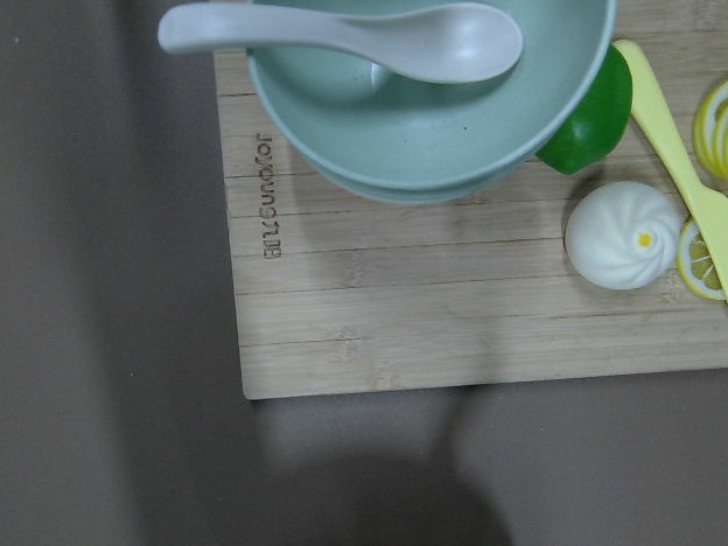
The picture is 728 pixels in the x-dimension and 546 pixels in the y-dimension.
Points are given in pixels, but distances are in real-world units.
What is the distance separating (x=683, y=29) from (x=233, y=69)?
257 millimetres

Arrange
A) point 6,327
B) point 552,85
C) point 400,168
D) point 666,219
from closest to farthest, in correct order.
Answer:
point 552,85 → point 400,168 → point 666,219 → point 6,327

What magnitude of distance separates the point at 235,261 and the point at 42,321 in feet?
0.409

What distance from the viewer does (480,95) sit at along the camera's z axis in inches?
9.68

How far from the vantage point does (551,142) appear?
27.9 cm

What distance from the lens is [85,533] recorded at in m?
0.344

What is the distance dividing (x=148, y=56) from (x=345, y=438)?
25.4 cm

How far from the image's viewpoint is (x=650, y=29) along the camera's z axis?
0.307 m

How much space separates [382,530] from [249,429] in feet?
0.355

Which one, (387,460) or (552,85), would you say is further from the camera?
(387,460)

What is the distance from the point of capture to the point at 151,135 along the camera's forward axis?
31.1 centimetres

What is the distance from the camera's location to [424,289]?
0.319m

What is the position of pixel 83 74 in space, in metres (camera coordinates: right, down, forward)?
(-0.160, -0.113, 0.306)

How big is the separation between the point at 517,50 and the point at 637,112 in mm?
112

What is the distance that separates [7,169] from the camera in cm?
31.3

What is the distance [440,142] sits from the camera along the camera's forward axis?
24.5 centimetres

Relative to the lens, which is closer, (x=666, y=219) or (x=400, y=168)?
(x=400, y=168)

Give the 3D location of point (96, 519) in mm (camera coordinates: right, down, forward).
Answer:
(-170, 157, 343)

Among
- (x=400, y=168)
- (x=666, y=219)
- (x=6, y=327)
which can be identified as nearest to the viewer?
(x=400, y=168)

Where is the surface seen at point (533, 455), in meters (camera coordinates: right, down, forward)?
(0.108, 0.116, 0.344)

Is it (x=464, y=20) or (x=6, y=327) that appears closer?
(x=464, y=20)

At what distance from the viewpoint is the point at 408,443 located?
0.341m

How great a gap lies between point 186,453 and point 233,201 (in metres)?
0.161
